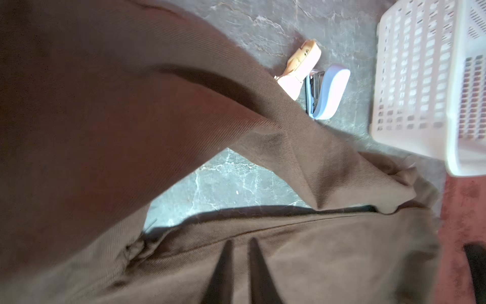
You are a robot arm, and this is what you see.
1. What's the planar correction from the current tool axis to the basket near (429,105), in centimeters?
right 23.1 cm / up 4.1 cm
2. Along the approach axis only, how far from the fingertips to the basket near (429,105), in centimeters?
around 14.4 cm
